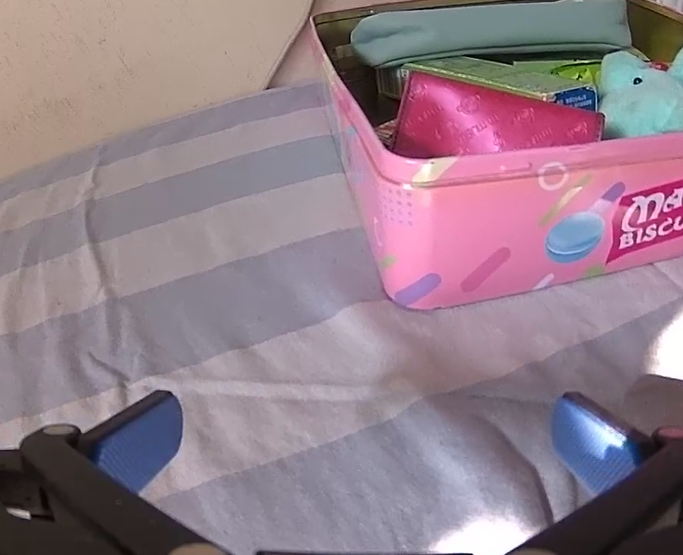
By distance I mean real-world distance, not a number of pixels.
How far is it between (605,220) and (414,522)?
0.144 meters

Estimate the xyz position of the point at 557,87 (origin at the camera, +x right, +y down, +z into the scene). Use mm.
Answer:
(113, -99, 271)

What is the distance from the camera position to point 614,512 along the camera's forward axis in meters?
0.068

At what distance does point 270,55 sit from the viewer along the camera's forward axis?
0.473 metres

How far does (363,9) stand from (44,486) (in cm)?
43.7

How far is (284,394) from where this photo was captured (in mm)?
214

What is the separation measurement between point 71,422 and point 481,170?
0.191 meters

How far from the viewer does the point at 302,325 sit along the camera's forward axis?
24.1 centimetres

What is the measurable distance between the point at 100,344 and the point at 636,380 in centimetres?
23.1

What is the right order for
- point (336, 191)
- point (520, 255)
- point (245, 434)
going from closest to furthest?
1. point (245, 434)
2. point (520, 255)
3. point (336, 191)

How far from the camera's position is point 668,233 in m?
0.231

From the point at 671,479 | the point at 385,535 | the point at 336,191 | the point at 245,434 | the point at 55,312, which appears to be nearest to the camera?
the point at 671,479

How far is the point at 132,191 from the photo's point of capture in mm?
358

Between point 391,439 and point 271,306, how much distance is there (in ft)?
0.292

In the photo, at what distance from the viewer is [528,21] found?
0.358 meters

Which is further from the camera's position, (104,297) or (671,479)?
(104,297)

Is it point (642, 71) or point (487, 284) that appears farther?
point (642, 71)

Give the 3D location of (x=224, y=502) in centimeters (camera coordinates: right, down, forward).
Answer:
(-4.0, 7.6, 17.9)

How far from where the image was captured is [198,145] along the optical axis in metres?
0.401

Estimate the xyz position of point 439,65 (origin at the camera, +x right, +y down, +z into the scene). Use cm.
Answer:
(6.5, -14.1, 35.7)

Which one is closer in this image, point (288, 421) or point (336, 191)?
point (288, 421)

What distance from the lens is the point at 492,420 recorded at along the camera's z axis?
0.192 metres

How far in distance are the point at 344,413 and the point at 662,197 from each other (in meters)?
0.162
